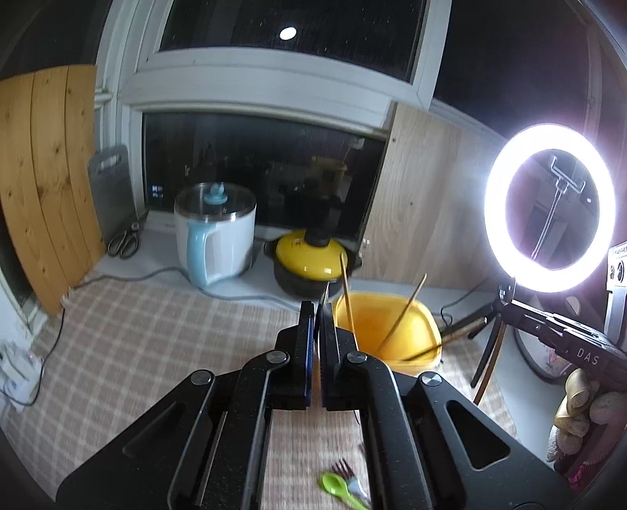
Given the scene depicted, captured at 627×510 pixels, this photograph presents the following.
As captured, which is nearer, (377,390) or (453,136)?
(377,390)

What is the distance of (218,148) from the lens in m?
0.515

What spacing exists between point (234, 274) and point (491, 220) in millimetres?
476

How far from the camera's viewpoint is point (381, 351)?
335mm

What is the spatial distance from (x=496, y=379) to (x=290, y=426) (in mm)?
442

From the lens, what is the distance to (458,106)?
17.77 inches

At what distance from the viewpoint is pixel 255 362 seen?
74mm

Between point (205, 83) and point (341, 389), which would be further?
point (205, 83)

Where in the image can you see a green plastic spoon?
(335, 485)

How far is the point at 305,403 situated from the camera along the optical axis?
6.4 centimetres

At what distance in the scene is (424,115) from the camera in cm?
41.1

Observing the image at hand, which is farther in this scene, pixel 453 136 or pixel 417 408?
pixel 453 136

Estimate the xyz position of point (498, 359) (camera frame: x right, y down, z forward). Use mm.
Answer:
(437, 264, 406)

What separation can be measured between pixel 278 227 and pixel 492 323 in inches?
25.85

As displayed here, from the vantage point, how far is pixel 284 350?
8.4cm

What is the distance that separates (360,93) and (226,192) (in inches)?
13.55

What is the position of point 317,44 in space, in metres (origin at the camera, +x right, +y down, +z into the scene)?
(0.006, -0.420, 0.366)

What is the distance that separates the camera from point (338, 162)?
1.807 ft
